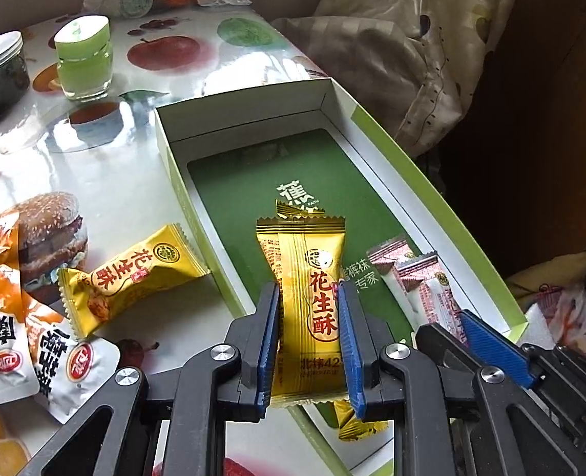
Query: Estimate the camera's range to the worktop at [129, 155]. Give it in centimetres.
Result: about 19.9 cm
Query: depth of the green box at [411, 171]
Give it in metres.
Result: about 0.206 m
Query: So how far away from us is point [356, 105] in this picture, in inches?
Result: about 8.9 in
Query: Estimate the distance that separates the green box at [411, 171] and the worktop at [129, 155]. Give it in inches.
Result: about 7.9 in
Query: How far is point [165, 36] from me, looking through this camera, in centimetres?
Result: about 29.2 cm
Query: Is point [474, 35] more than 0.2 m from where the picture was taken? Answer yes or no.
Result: yes
